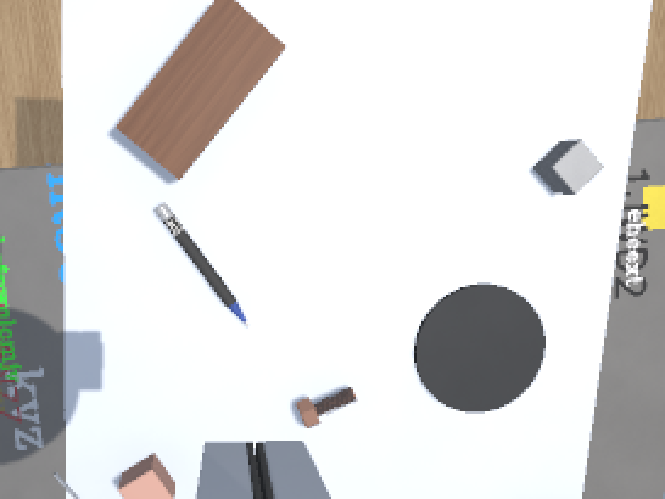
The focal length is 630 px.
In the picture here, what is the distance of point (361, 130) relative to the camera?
1.443 feet

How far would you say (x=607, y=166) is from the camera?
1.579ft

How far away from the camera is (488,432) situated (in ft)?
1.59

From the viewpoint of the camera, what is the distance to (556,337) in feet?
1.60

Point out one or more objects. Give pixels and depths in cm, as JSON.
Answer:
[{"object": "coaster", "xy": [478, 349], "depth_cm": 47.2}, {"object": "bolt", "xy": [320, 407], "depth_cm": 44.2}, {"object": "pen", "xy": [200, 261], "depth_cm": 41.6}, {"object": "block", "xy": [200, 86], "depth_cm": 38.2}, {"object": "cube", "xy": [568, 166], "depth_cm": 44.7}]

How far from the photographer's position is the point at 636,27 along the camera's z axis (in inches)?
18.66

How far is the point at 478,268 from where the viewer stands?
0.47 metres

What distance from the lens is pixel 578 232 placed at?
482 mm

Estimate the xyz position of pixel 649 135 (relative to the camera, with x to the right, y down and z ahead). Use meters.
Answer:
(0.212, -0.076, 0.485)

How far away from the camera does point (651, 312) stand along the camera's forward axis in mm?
502
